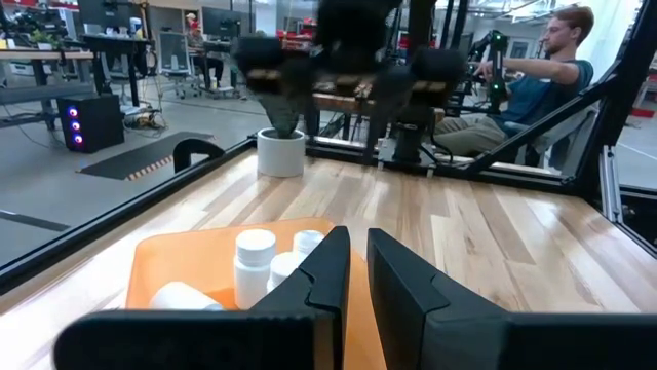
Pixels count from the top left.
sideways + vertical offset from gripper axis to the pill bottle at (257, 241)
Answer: 7.3 centimeters to the left; 8.3 centimeters down
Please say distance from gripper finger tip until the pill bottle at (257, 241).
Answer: roughly 19.0 centimeters
